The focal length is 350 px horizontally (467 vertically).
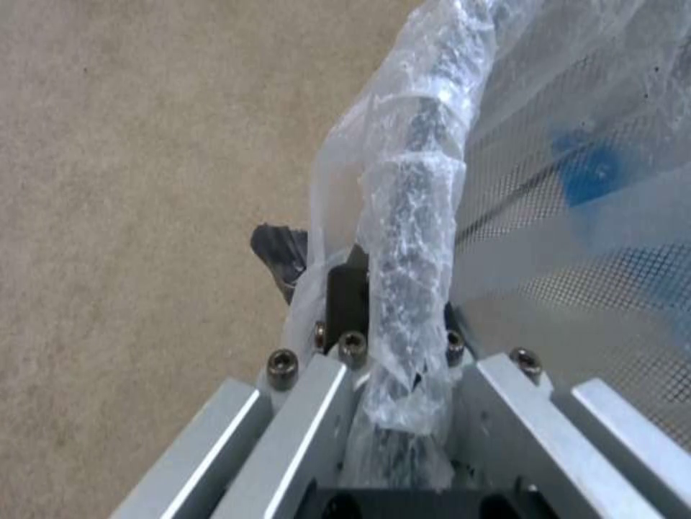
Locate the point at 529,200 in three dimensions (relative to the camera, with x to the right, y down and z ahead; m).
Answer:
(0.112, -0.028, 0.214)

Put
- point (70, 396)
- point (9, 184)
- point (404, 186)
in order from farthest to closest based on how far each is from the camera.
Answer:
point (9, 184), point (70, 396), point (404, 186)

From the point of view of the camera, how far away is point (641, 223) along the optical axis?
0.19m

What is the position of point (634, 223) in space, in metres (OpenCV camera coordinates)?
(0.161, -0.017, 0.194)

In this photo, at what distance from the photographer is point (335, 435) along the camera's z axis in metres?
0.09

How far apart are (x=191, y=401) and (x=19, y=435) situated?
0.563ft

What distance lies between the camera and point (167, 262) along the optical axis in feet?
1.47

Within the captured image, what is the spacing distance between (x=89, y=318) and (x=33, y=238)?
115 mm

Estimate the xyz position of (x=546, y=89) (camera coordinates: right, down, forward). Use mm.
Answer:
(99, -64, 172)

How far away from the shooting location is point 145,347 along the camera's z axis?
41.7 centimetres

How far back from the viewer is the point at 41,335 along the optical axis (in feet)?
1.32

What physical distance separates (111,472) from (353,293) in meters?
0.39

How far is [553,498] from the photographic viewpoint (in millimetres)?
65

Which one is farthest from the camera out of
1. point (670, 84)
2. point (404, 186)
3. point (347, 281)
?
point (670, 84)

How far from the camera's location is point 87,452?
37.2 centimetres

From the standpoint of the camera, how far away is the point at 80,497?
0.36 meters

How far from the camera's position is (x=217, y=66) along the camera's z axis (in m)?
0.58

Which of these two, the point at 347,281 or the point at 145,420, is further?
the point at 145,420

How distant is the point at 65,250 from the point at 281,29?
439 millimetres

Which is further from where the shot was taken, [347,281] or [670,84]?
[670,84]

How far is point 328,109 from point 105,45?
1.205 feet

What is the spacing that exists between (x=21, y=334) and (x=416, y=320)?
1.642 feet

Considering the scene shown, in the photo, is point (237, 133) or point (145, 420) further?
point (237, 133)
